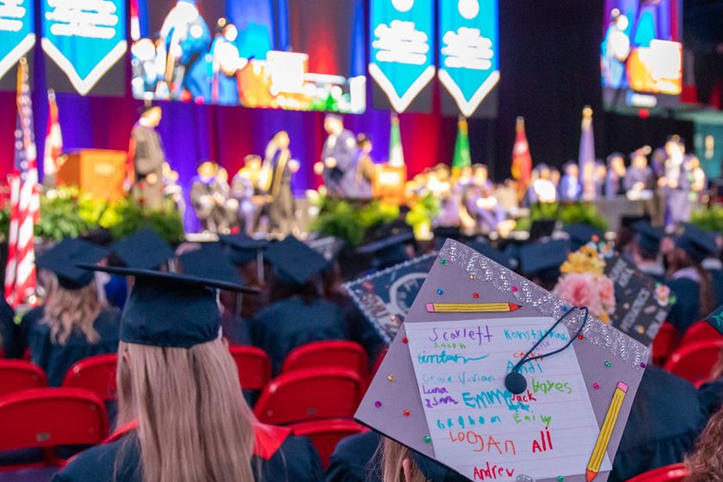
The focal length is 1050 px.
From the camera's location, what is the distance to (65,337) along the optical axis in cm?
507

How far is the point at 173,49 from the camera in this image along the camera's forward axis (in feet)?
56.0

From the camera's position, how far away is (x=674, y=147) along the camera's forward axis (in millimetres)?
16732

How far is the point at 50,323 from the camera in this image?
520cm

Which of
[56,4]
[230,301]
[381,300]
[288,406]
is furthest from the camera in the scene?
[56,4]

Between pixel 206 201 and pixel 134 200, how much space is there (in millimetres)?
1580

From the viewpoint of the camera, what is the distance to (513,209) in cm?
1567

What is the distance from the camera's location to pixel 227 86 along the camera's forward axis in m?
17.6

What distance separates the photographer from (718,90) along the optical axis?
22.1 metres

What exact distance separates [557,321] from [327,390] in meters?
2.81

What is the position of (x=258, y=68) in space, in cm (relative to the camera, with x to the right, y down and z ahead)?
(-160, -275, 1768)

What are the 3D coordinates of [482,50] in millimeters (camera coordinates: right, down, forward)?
(2258, -3486, 19570)

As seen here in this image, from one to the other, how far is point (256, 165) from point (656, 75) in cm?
972

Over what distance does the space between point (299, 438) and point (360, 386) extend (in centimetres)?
162

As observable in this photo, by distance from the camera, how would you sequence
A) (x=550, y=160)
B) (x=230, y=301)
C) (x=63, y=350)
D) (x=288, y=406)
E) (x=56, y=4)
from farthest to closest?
1. (x=550, y=160)
2. (x=56, y=4)
3. (x=230, y=301)
4. (x=63, y=350)
5. (x=288, y=406)

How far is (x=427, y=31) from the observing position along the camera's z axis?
19.0 metres

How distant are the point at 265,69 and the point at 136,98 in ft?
6.84

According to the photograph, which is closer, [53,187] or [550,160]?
[53,187]

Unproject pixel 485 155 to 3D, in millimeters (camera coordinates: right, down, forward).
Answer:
(2392, -1627, 20232)

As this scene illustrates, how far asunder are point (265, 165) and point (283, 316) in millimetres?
10390

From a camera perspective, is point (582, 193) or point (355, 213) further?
point (582, 193)

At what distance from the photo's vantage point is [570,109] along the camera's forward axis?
2095 centimetres

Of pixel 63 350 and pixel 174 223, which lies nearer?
pixel 63 350
